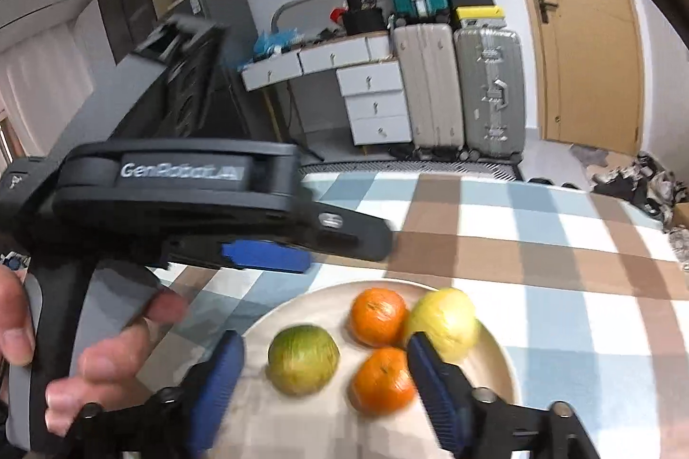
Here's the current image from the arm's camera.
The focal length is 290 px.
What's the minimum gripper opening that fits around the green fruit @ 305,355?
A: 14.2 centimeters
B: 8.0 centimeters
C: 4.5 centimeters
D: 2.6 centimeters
C
